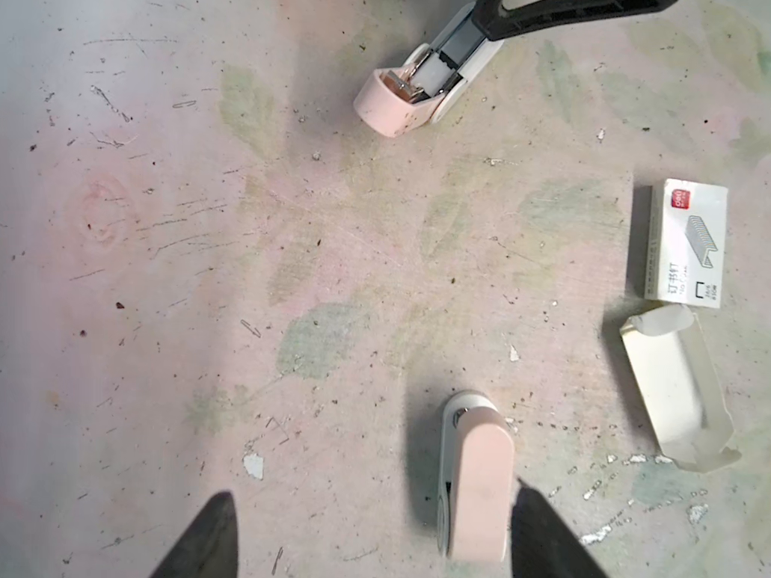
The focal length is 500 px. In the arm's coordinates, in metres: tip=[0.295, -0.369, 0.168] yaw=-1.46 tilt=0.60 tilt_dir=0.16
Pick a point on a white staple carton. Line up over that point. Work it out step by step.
White staple carton: pixel (686, 216)
Where the gripper would land: (376, 372)
Gap right in the picture ~ 0.148 m
Gap up in the picture ~ 0.070 m
Picture right, in the arm's axes = (cos(yaw), sin(yaw)) = (cos(-1.46), sin(-1.46)) = (0.111, -0.994)
Picture up, in the arm's axes = (-sin(yaw), cos(yaw)) = (0.994, 0.111)
Move = gap right * picture right + gap up * picture up = 0.148 * (0.111, -0.994) + 0.070 * (0.994, 0.111) = (0.086, -0.139) m
Goal = tip + move = (0.295, -0.369) + (0.086, -0.139) = (0.381, -0.508) m
Distance to move = sqrt(0.086**2 + (-0.139)**2) = 0.163 m
Lined up to begin with (within 0.02 m)? 0.163 >= 0.02, so no
